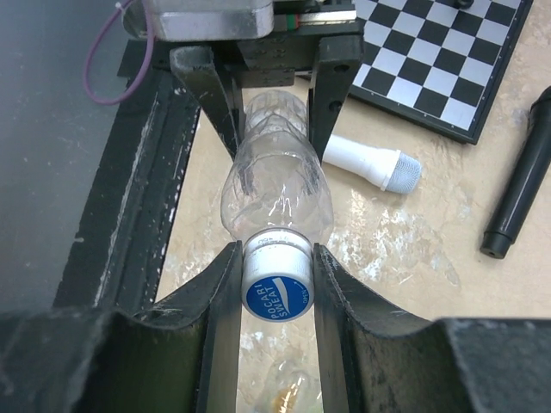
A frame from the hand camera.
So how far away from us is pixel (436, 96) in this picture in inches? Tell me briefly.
About 16.7 inches.
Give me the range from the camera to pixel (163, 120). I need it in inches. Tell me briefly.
17.6 inches from the camera.
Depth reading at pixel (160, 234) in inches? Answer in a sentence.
Its depth is about 15.8 inches.
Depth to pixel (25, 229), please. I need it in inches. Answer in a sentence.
It's about 16.0 inches away.
